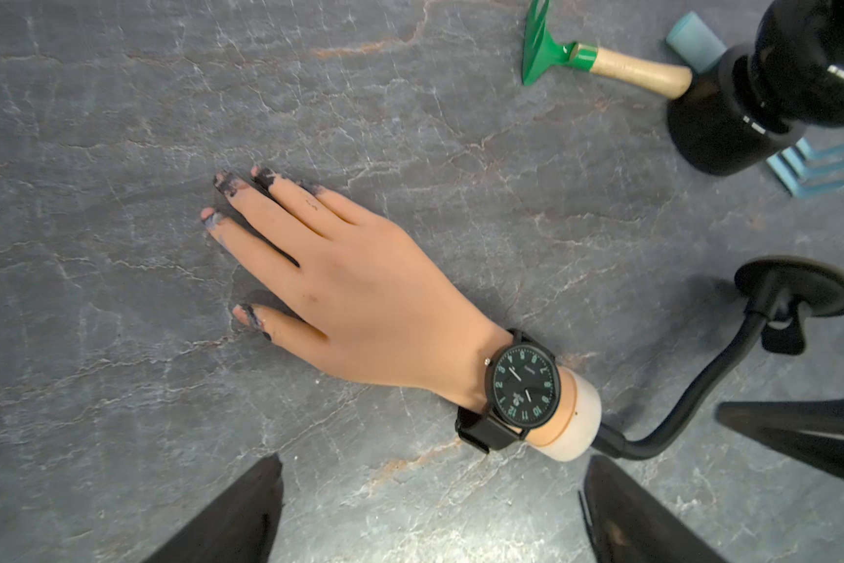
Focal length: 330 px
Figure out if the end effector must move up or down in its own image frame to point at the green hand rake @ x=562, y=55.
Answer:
Move up in the image.
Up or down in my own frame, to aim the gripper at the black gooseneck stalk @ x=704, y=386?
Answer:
Go down.
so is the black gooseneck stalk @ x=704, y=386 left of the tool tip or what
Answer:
no
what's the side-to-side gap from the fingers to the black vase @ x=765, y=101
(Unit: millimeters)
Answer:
That's 255 mm right.
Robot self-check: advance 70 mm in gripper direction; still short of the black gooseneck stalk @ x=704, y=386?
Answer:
yes
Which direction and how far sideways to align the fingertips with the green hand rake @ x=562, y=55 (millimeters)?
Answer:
Should be 115 mm right.
